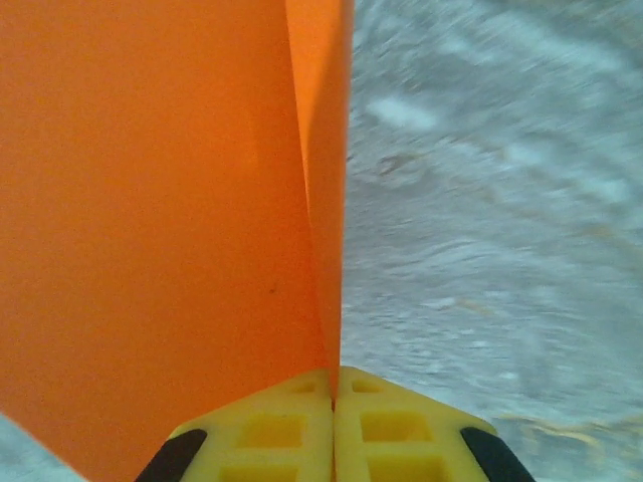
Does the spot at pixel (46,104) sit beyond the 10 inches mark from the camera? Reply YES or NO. NO
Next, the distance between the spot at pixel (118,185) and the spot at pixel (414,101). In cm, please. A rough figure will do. The vector from the spot at pixel (118,185) to the spot at pixel (414,101) has a length of 14 centimeters.
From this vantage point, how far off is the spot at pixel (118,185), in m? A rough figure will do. The camera sees the spot at pixel (118,185) at a depth of 0.17 meters.
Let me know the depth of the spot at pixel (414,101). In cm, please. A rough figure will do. Seen from the camera, the spot at pixel (414,101) lies at a depth of 18 centimeters.
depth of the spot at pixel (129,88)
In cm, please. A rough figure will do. Looking through the camera, the spot at pixel (129,88) is about 17 centimeters away.
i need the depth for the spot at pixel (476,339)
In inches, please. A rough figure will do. Seen from the camera, the spot at pixel (476,339) lies at a depth of 7 inches.
